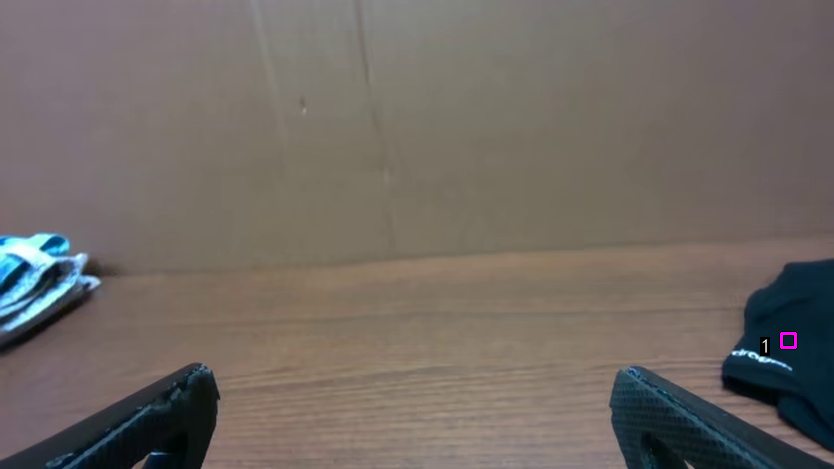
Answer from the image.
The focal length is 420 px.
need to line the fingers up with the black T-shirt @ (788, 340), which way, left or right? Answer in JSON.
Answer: {"result": "right"}
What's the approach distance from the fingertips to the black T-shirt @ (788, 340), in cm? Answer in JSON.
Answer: {"result_cm": 21.4}
